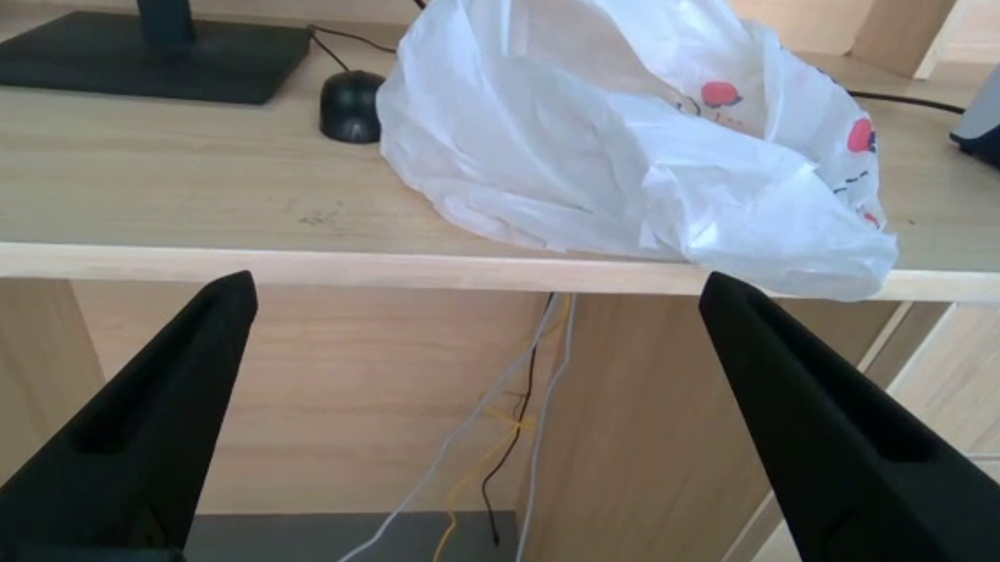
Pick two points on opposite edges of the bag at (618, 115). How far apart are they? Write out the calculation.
Real size ~ 28.5 cm
Endpoints: (390, 73), (877, 164)
Size in the image = sqrt((877 - 390)**2 + (164 - 73)**2) = 495 px
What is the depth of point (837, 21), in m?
0.675
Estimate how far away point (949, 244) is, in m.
0.306
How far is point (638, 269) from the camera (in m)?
0.267
